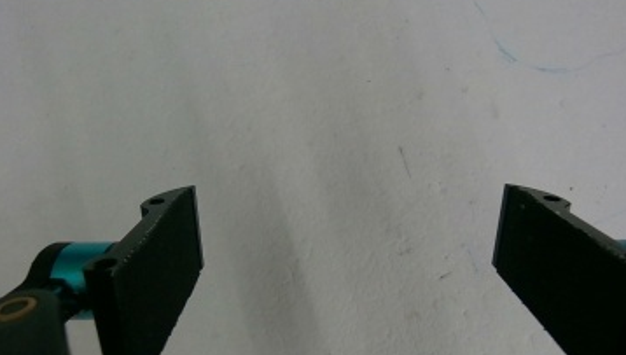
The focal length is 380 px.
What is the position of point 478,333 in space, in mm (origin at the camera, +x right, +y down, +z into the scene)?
(72, 68, 165)

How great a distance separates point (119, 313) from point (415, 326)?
0.434 ft

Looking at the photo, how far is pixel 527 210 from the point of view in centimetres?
9.0

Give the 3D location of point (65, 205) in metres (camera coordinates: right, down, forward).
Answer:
(-0.101, 0.011, 0.153)

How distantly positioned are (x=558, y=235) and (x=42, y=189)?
0.584ft

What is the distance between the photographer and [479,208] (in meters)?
0.172

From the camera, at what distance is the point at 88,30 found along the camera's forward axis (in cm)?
16.3

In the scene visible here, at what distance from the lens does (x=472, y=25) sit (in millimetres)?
183

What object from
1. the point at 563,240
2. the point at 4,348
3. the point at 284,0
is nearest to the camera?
the point at 4,348

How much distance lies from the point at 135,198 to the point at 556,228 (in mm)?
146

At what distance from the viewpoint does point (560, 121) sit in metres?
0.182

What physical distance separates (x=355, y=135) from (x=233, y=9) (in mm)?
79

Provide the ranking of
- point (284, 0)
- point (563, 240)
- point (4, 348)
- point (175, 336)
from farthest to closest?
1. point (284, 0)
2. point (175, 336)
3. point (563, 240)
4. point (4, 348)

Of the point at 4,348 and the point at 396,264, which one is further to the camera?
the point at 396,264

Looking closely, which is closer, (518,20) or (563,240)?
(563,240)

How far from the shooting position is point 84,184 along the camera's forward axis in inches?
6.10

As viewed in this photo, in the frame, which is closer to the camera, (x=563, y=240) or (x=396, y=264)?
(x=563, y=240)

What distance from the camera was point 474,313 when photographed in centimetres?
16.6

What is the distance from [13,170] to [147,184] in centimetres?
5.4

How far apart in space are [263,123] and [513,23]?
0.130 m

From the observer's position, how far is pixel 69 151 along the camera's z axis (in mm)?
156

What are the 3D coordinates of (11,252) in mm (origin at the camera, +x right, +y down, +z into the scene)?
(-121, 30, 149)

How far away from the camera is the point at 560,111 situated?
18.2 centimetres
